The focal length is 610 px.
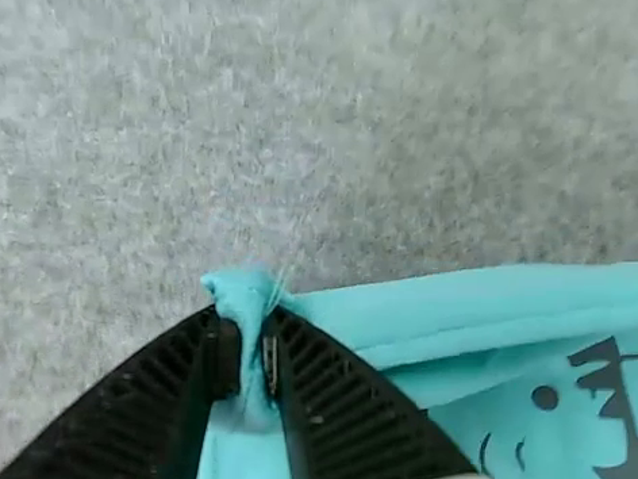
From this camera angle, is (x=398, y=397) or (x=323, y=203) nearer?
(x=398, y=397)

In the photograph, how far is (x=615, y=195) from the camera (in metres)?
0.242

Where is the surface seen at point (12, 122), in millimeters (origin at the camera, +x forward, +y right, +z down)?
(212, -110, -42)

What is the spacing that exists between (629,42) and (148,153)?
18.9 cm

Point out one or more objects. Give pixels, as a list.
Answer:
- teal shirt (502,333)

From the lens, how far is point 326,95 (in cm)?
22.6

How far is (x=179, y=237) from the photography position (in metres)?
0.217

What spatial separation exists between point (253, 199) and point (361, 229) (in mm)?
41

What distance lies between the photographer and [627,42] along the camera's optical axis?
24.6 cm

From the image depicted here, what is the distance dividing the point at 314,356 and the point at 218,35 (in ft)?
0.500

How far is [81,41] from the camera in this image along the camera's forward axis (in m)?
0.217

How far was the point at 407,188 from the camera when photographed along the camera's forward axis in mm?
229

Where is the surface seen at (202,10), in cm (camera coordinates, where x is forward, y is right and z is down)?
(22.3, -4.3, -8.5)

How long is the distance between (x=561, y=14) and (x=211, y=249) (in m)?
0.161

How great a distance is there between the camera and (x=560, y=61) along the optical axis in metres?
0.242

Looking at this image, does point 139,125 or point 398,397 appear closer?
point 398,397

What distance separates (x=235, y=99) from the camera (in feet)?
0.729
